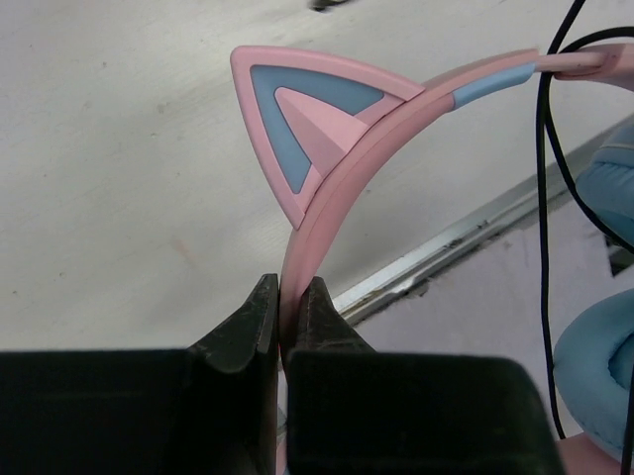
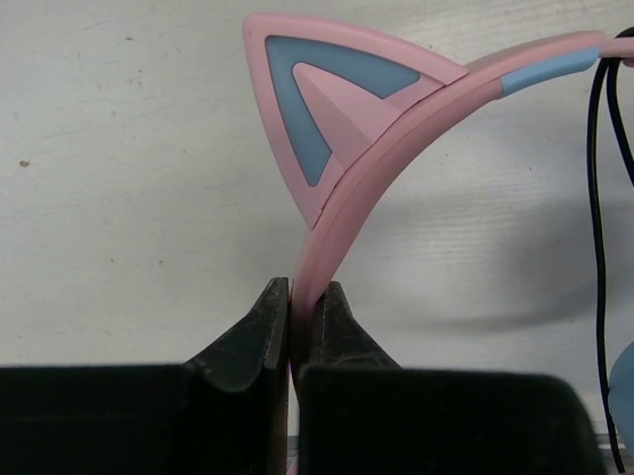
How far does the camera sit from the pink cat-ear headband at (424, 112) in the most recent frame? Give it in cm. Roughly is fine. Estimated at 10 cm.
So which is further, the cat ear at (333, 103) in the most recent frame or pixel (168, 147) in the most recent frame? Pixel (168, 147) in the most recent frame is more distant.
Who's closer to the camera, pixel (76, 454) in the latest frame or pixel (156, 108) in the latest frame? Pixel (76, 454) in the latest frame sits closer.
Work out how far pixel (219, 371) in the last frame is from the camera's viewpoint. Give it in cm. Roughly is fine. It's 7 cm away.
